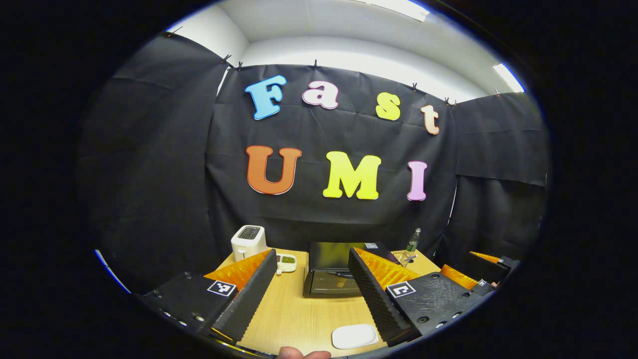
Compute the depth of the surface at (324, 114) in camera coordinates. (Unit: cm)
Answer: 85.1 centimeters from the camera.
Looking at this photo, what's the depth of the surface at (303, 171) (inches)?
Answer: Somewhere near 34.8 inches.
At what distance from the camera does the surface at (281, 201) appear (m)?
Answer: Close to 0.888 meters.
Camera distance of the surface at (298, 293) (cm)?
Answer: Looks like 46.3 centimeters.
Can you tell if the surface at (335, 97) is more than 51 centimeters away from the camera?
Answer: Yep.
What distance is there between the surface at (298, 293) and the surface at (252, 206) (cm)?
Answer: Somewhere around 59.2 centimeters.
